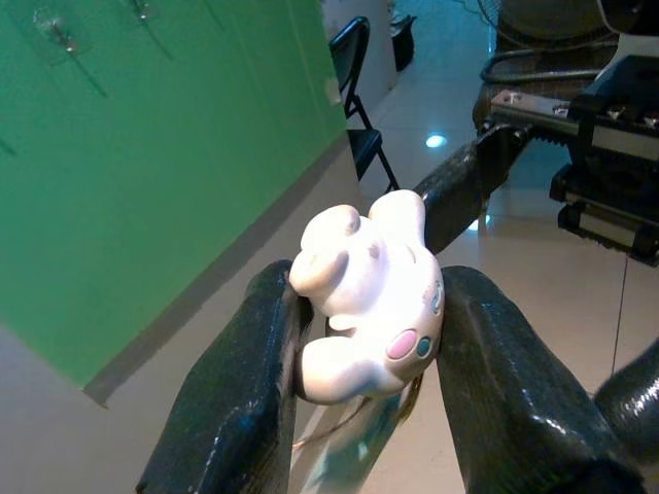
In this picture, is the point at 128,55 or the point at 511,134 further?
the point at 128,55

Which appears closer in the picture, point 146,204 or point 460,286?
point 460,286

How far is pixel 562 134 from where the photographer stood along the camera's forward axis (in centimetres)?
13.3

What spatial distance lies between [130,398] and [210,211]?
0.254m

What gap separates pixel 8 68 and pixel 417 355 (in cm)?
42.7

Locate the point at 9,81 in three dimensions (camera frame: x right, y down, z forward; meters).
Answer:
(-0.272, -0.140, 0.348)

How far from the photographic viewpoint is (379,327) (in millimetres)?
78

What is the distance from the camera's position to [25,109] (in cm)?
36.1

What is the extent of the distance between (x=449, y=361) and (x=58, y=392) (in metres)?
0.487

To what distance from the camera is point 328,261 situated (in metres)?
0.085

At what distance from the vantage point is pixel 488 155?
0.136 meters

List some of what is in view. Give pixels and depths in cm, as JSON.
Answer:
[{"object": "white plush-style animal charm", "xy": [370, 298], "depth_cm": 8.4}]

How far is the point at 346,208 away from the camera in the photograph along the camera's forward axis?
93mm

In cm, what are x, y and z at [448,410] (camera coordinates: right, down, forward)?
(2.3, 3.2, 8.4)

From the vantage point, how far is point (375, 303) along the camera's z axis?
0.272 feet

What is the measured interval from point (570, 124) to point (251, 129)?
526 millimetres

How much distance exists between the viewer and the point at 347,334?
80 mm
